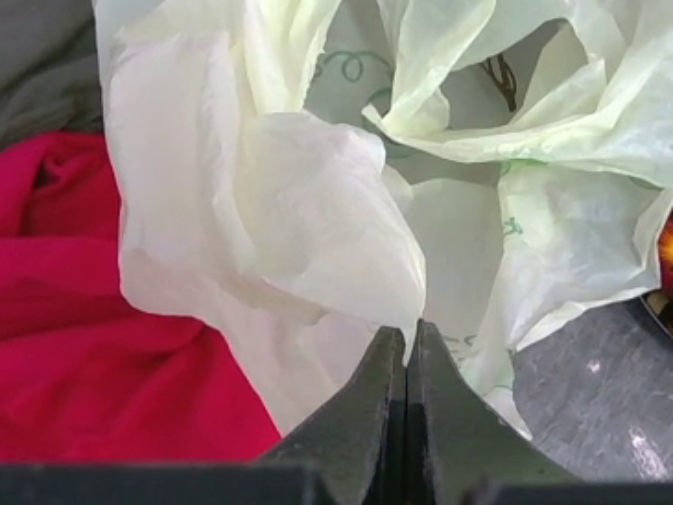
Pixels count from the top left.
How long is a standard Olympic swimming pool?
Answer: 50 metres
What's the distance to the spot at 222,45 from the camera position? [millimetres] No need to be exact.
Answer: 240 millimeters
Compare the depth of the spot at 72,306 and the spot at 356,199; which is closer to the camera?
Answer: the spot at 356,199
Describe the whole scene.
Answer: A crumpled, pale whitish-green bag with green markings fills much of the view, with the dark jaws of a gripper reaching it from below. Bright red fabric and some dark grey fabric lie on the left. A grey, speckled surface shows at the lower right, with part of a shiny red and yellow object at the right edge.
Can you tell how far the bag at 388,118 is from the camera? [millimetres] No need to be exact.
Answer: 329 millimeters
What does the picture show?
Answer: A gripper's dark jaws are at a crumpled, pale plastic bag, with red cloth beside it.
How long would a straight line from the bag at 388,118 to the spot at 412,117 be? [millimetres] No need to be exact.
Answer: 12 millimeters
